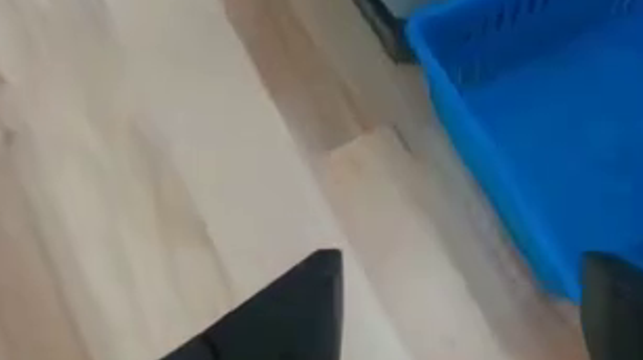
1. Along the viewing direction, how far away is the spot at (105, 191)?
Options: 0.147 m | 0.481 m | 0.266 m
0.266 m
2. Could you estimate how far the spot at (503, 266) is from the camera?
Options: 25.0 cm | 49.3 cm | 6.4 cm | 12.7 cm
25.0 cm
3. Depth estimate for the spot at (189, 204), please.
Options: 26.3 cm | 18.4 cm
26.3 cm
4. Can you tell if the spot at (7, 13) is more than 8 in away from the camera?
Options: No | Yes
Yes
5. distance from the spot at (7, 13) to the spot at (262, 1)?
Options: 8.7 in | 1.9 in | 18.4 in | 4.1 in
4.1 in
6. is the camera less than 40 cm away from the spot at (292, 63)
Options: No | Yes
Yes
